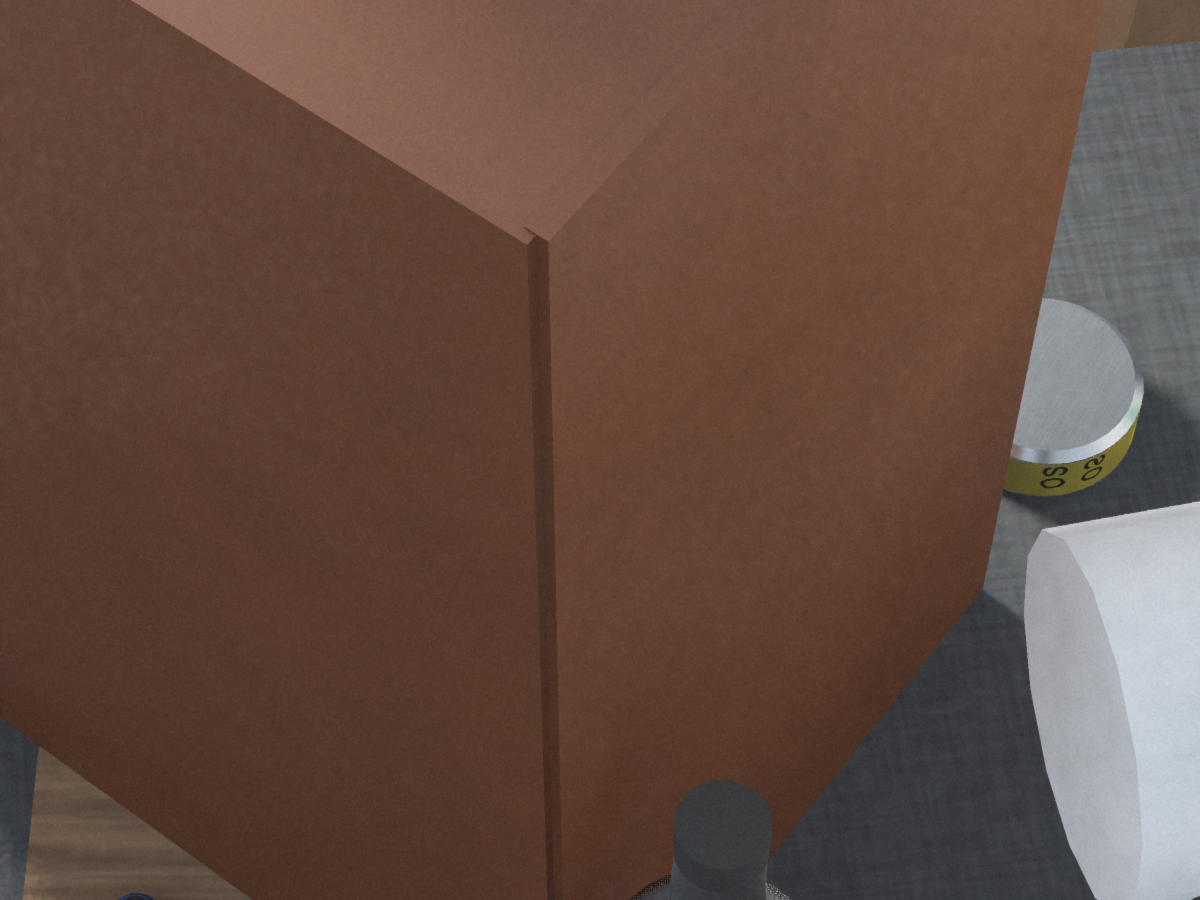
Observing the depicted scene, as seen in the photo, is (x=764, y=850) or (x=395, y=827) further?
(x=395, y=827)

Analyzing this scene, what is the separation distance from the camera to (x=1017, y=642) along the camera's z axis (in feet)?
4.498

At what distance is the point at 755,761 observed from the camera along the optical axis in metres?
1.210

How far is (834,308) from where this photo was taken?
38.88 inches

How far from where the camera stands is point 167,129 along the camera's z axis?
0.845 metres

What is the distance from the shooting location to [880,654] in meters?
1.288

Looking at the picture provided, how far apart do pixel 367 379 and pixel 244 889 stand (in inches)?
18.73

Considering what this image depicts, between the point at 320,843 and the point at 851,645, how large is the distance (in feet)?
0.701

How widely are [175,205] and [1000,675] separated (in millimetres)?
584

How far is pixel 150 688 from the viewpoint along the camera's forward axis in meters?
1.194

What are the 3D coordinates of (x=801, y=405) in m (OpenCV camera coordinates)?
(0.062, -0.014, 1.013)

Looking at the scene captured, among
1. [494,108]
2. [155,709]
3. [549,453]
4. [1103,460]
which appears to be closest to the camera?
[494,108]

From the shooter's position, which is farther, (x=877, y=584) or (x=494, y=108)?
(x=877, y=584)

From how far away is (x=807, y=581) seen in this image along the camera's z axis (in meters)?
1.133

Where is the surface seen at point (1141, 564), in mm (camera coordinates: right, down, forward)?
(140, 30, 844)

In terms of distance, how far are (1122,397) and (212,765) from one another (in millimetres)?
432

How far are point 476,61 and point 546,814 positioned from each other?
316 millimetres

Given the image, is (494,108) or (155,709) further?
(155,709)

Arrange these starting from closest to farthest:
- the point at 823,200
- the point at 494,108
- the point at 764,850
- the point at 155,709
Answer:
1. the point at 494,108
2. the point at 823,200
3. the point at 764,850
4. the point at 155,709

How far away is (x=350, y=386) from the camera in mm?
889

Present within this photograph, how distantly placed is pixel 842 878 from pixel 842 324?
1.234 ft

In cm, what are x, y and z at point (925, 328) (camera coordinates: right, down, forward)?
(10.8, -4.0, 108.6)

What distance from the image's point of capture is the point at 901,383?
1.098 metres
